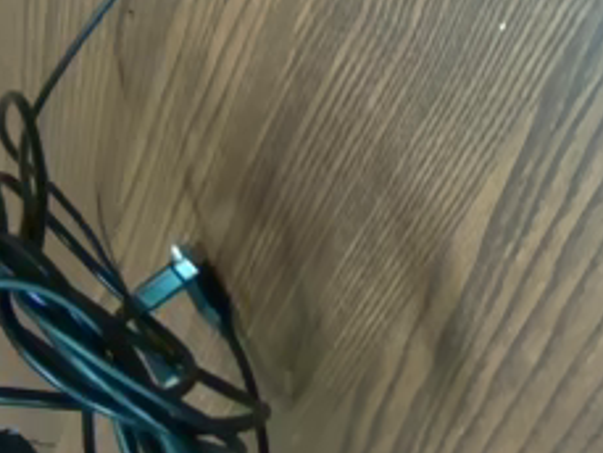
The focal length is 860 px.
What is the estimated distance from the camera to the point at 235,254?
387 millimetres

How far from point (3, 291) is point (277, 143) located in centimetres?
13.2

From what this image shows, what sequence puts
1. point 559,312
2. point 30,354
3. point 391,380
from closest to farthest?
point 30,354 → point 559,312 → point 391,380

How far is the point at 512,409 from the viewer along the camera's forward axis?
0.974ft

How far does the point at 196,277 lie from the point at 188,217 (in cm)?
2.9

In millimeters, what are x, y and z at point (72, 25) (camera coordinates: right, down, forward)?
(-117, -103, 433)

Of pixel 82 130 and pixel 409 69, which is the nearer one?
pixel 409 69

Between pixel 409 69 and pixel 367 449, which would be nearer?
pixel 409 69

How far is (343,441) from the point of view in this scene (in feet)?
1.219

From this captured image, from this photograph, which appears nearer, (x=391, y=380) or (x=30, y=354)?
(x=30, y=354)

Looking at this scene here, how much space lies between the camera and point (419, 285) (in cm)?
31.0

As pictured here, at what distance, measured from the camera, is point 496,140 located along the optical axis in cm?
26.6

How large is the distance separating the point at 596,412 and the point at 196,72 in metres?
0.210

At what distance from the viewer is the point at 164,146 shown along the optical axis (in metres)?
0.405

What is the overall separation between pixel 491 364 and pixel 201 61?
173mm

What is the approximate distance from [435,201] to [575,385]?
0.074m

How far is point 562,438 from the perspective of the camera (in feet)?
0.933

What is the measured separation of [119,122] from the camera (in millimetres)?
426

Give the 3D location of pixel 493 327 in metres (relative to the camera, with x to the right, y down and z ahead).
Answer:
(0.065, 0.034, 0.291)

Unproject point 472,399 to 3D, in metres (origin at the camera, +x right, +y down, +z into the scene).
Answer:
(0.061, 0.061, 0.309)

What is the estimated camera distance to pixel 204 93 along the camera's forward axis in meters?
0.369

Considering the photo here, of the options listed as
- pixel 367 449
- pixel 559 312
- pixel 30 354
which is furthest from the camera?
pixel 367 449
